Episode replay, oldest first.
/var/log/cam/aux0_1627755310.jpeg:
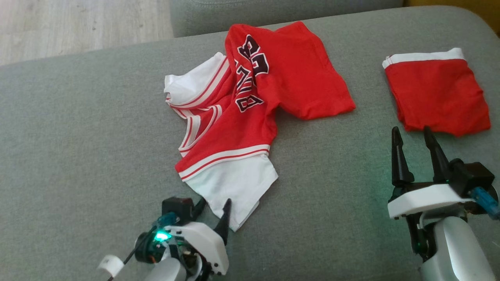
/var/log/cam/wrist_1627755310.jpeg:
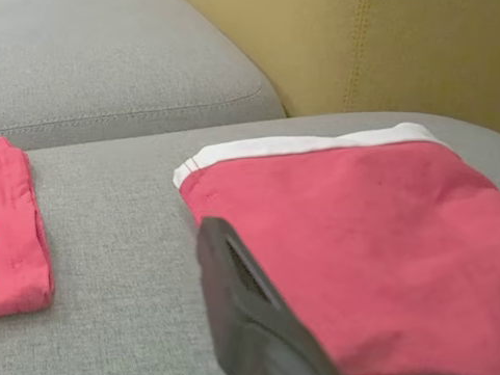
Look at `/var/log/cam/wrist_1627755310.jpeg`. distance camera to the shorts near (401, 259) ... 23.7 cm
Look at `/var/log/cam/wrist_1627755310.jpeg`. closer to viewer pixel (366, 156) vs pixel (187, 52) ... pixel (366, 156)
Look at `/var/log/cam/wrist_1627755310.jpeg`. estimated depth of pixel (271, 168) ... 28.8 cm
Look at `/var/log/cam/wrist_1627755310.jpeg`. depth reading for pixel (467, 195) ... 29.9 cm
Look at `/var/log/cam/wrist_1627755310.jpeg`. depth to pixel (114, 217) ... 29.4 cm
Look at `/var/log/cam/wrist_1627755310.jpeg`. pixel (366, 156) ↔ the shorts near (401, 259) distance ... 7.4 cm
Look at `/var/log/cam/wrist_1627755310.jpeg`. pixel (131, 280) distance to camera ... 24.7 cm
